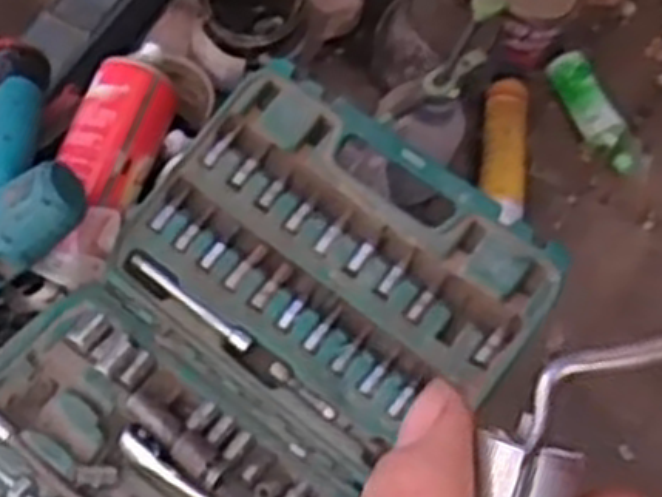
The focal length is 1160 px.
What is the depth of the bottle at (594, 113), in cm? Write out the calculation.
Opposite edges: (558, 54), (630, 174)
Real size ≈ 21.6 cm
Apparent size = √((630 − 558)² + (174 − 54)²) = 140 px
Depth = focal length × real size ÷ apparent size = 1160 × 21.6 ÷ 140 = 179.0 cm
